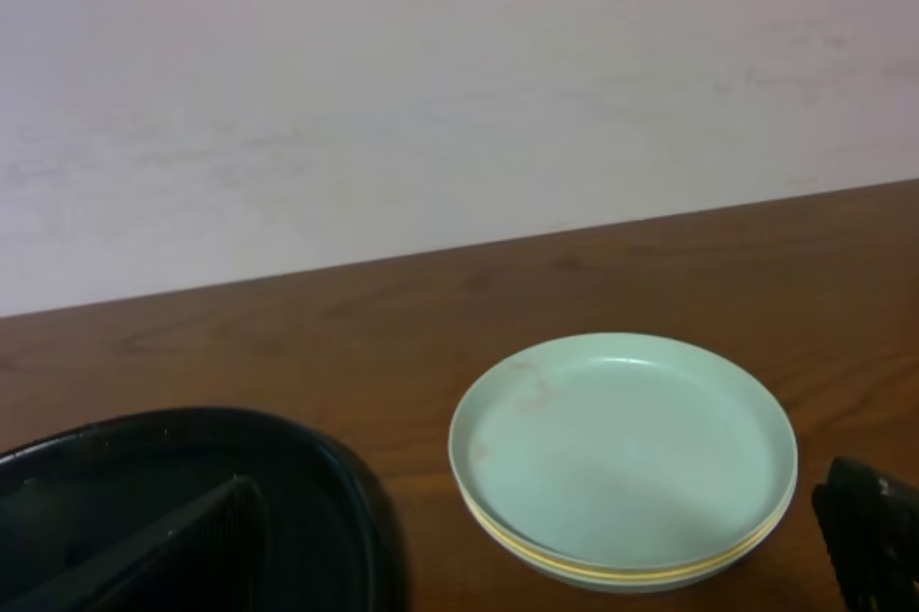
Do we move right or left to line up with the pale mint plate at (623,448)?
right

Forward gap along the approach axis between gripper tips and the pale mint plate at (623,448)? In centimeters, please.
19.7

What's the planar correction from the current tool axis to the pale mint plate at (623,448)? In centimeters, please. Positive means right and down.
[5.6, 14.3]

